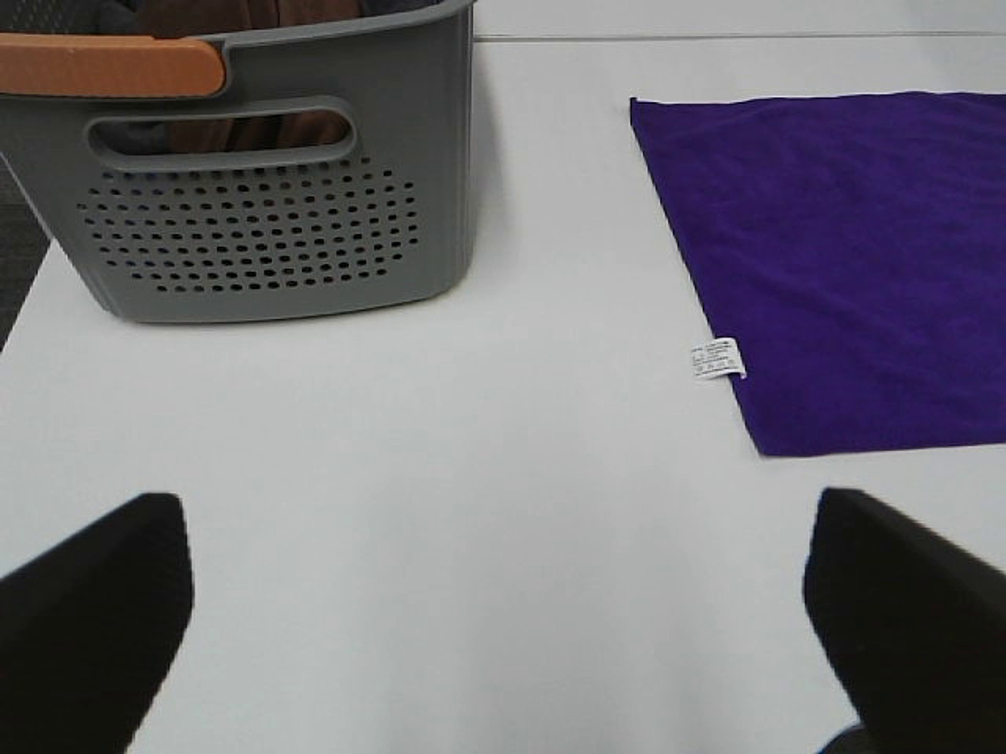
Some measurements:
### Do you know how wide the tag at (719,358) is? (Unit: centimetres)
2.7 cm

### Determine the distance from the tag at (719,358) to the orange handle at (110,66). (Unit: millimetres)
339 mm

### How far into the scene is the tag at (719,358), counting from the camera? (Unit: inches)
17.9 in

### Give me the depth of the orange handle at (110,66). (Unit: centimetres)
31.4 cm

